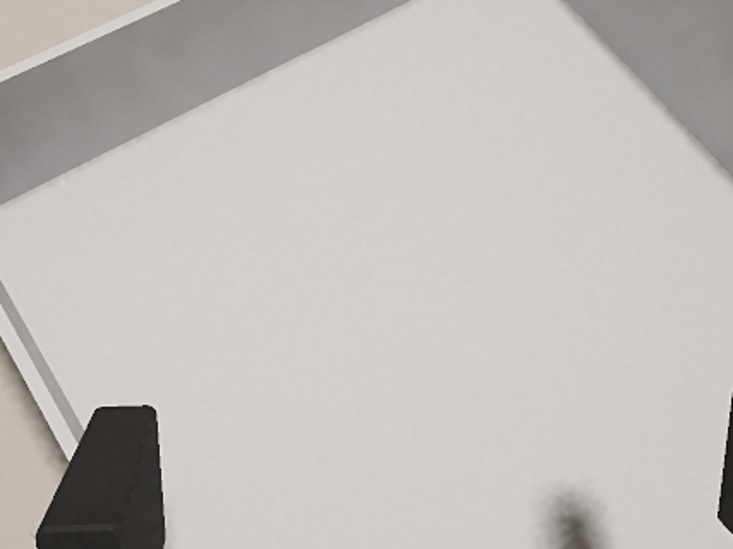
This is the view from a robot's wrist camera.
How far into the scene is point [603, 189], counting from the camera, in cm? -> Roughly 22.9 centimeters from the viewpoint.
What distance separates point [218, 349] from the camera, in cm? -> Estimated at 19.6 centimeters.
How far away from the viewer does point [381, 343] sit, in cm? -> It's roughly 20.3 centimeters from the lens.
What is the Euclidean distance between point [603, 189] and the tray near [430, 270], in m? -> That's roughly 0.056 meters.
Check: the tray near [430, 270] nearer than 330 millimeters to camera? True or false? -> true
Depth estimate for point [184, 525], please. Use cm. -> I'd say 18.0 centimeters.
